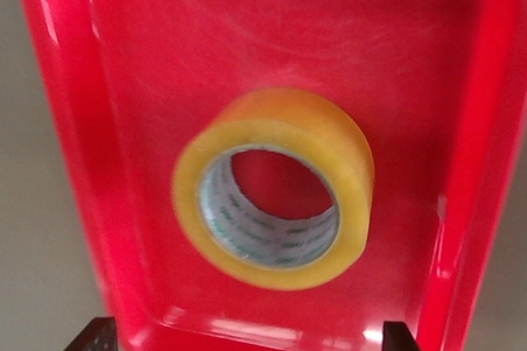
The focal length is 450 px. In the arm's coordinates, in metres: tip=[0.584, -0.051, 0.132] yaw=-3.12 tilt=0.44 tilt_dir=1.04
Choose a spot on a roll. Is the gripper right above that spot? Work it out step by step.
Roll: at (272, 187)
Where the gripper would land: (316, 160)
Gap right in the picture ≈ -0.030 m
Gap up in the picture ≈ -0.024 m
Picture right, in the arm's axes = (cos(yaw), sin(yaw)) = (cos(-3.12), sin(-3.12)) = (-1.000, -0.022)
Picture up, in the arm's axes = (-sin(yaw), cos(yaw)) = (0.022, -1.000)
Move = gap right × picture right + gap up × picture up = -0.030 × (-1.000, -0.022) + (-0.024) × (0.022, -1.000) = (0.029, 0.025) m
Target = tip + move = (0.584, -0.051) + (0.029, 0.025) = (0.613, -0.026) m
Distance to move = √(0.029² + 0.025²) = 0.038 m
Lined up (within 0.02 m)? 0.038 ≥ 0.02, so no
